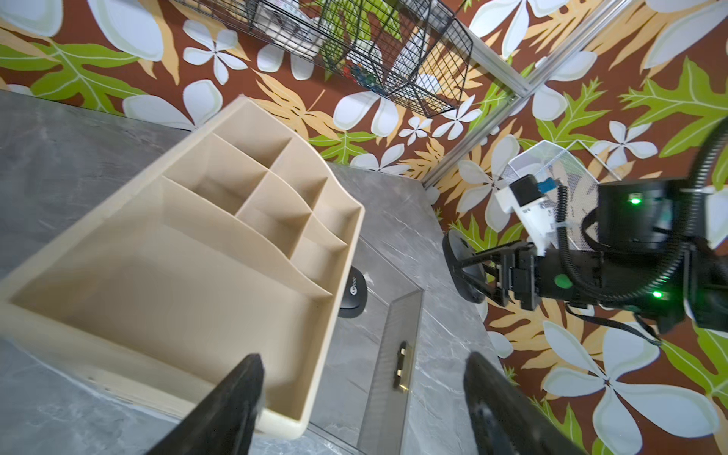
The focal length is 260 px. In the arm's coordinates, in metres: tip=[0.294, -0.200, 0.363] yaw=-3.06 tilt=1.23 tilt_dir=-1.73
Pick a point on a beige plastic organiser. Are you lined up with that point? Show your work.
Beige plastic organiser: at (198, 273)
Going straight down, the gripper lands at: (267, 405)
Error right in the picture: about -0.068 m
Error up in the picture: about 0.074 m
Picture right, in the arm's axes = (cos(yaw), sin(yaw)) = (cos(-3.06), sin(-3.06)) = (-0.997, -0.082)
Picture up, in the arm's axes = (-sin(yaw), cos(yaw)) = (0.082, -0.997)
Move = error right * picture right + error up * picture up = -0.068 * (-0.997, -0.082) + 0.074 * (0.082, -0.997) = (0.074, -0.068) m
Goal = tip + move = (0.294, -0.200) + (0.074, -0.068) = (0.368, -0.268) m
Distance to move = sqrt(0.074^2 + (-0.068)^2) = 0.100 m
Lined up (within 0.02 m)? 0.100 >= 0.02, so no
